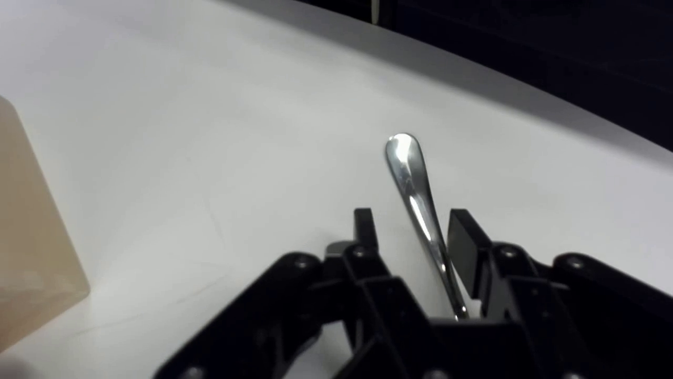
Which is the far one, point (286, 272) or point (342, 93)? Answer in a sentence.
That would be point (342, 93).
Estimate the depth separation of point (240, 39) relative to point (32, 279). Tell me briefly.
Approximately 74 mm.
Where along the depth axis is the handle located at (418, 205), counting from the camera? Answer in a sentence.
I'd say 195 mm.
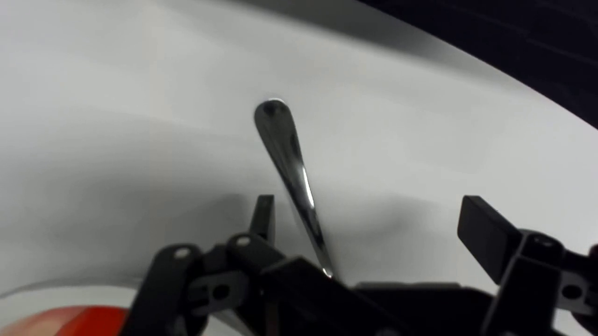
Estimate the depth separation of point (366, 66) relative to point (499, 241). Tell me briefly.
Approximately 48 mm.
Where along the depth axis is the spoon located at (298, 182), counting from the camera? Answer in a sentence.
I'd say 180 mm.
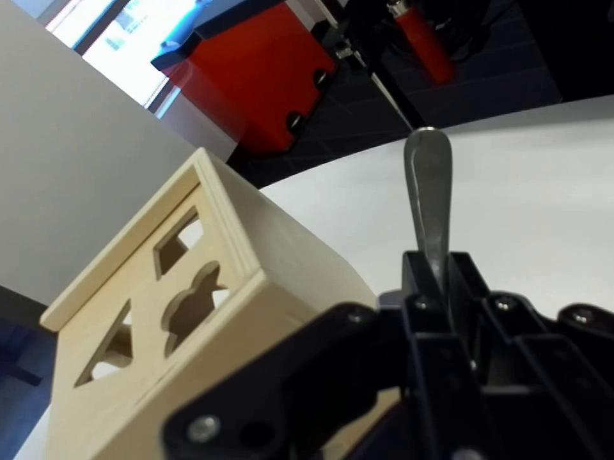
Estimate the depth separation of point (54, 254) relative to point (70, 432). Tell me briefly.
Approximately 1265 mm.
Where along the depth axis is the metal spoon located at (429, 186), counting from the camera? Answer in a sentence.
I'd say 169 mm.
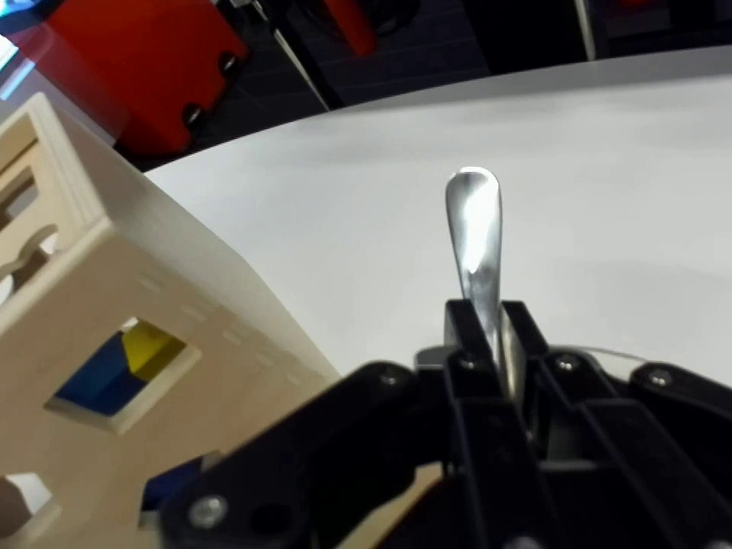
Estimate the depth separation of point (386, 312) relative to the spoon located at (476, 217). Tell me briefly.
Approximately 93 mm.
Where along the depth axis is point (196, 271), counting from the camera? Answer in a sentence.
I'd say 188 mm.
